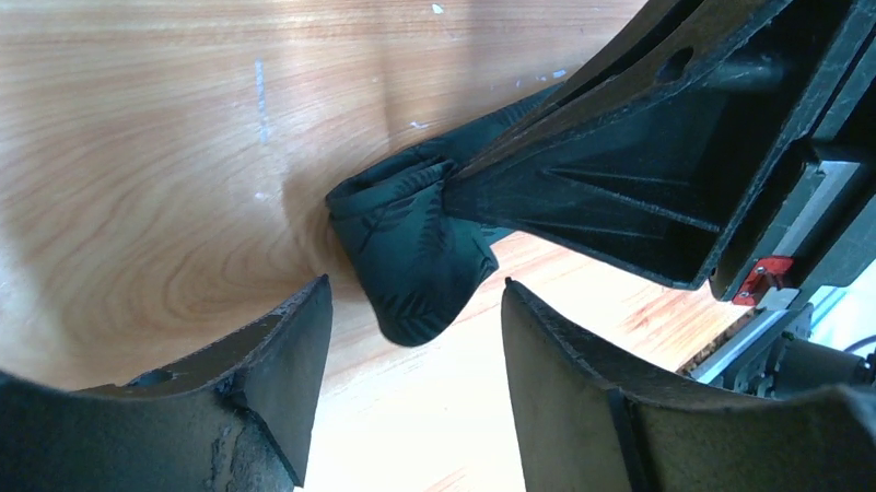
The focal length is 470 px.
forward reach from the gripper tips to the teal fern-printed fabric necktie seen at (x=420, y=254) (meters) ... 0.007
